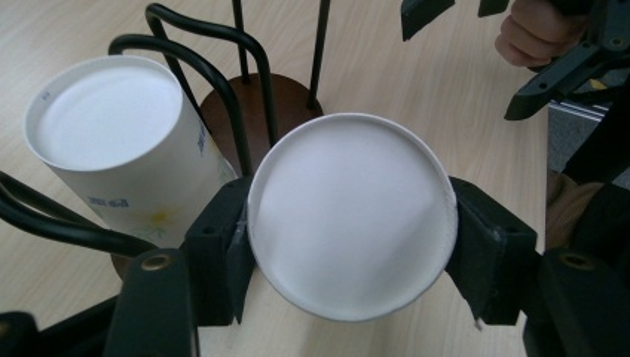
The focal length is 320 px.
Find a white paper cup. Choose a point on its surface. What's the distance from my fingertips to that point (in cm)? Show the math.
Where the fingertips would meet: pixel (342, 200), depth ≈ 11.4 cm
White paper cup: pixel (116, 133), depth ≈ 11.1 cm
Forward = object depth - fingertip depth = 11.1 - 11.4 = -0.3 cm
Right of the fingertips ≈ -7.8 cm
Down from the fingertips ≈ -2.3 cm
Distance = √(forward² + right² + down²) = √((-0.3)² + (-7.8)² + (-2.3)²) = 8.1 cm
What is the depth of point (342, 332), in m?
0.207
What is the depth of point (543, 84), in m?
0.148
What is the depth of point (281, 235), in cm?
8.6
